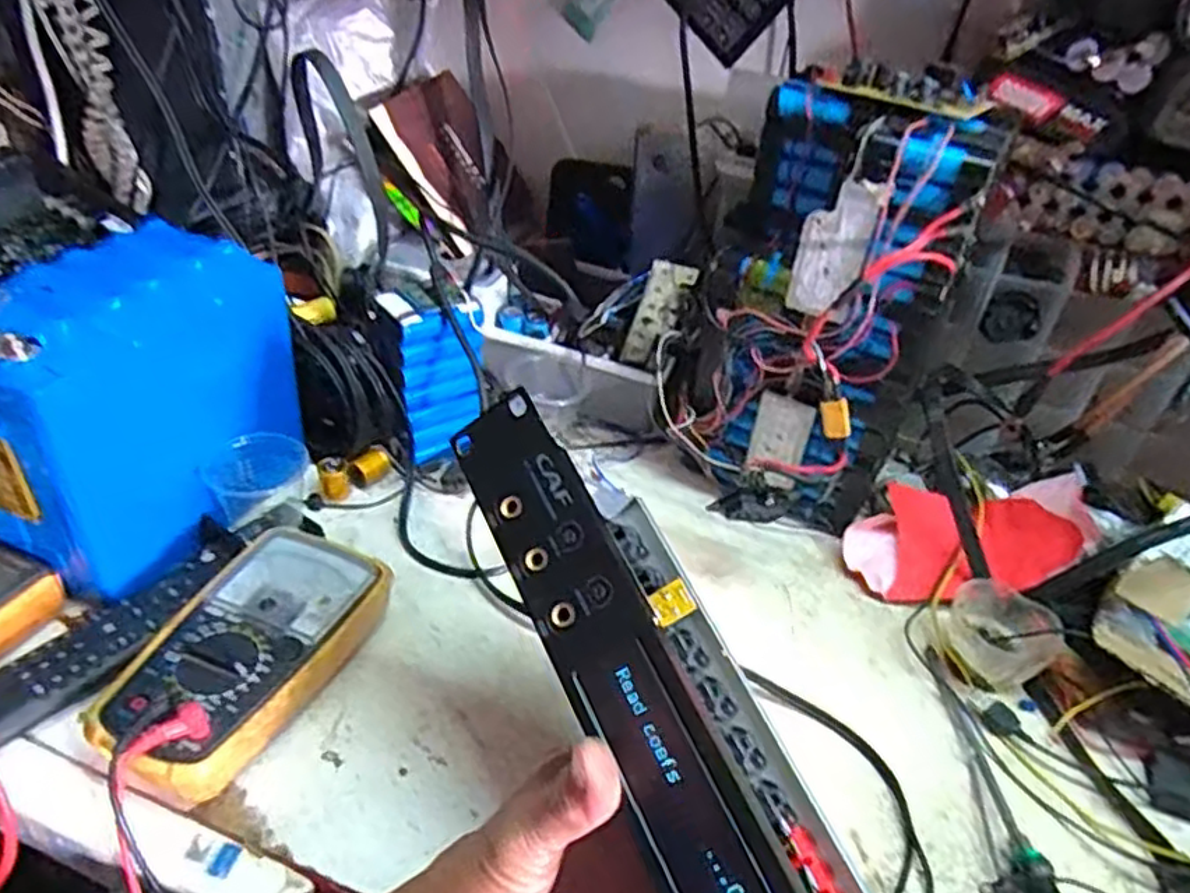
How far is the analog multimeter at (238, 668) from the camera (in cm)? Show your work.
Opposite edges: (357, 552), (132, 785)
Actual span ≈ 18.2 cm
Span in pixels = √((357 - 132)² + (785 - 552)²) = 324 px
Focal length ≈ 800 px
Distance from the camera = focal length · actual span / span in pixels = 800 · 18.2 / 324 = 44.9 cm
